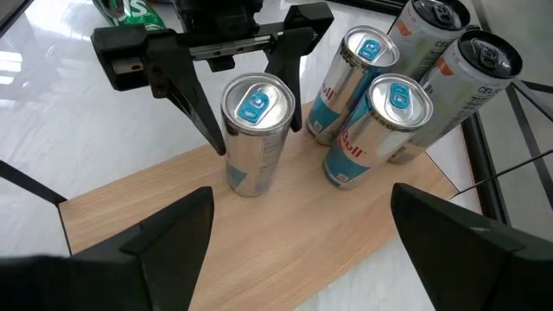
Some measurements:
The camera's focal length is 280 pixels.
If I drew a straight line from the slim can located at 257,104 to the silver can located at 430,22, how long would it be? ~17.5 centimeters
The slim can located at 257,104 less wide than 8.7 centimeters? yes
